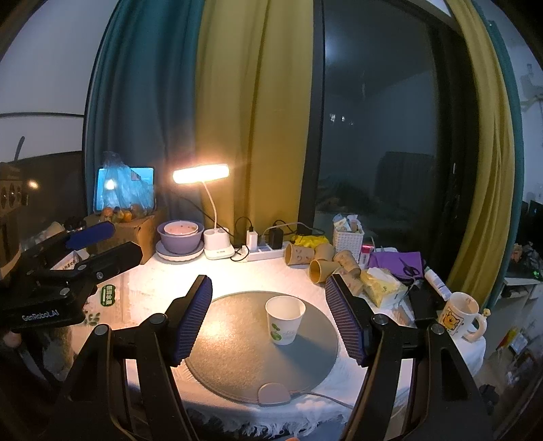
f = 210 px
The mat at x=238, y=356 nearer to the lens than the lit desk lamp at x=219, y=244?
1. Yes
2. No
1.
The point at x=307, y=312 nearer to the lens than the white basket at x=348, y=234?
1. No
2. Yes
2.
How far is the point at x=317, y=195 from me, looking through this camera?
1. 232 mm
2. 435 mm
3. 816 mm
3.
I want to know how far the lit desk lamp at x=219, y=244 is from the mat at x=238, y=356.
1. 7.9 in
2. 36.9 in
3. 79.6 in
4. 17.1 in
4.
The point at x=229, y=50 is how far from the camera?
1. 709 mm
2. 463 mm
2.
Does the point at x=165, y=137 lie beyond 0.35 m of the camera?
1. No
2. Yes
2.
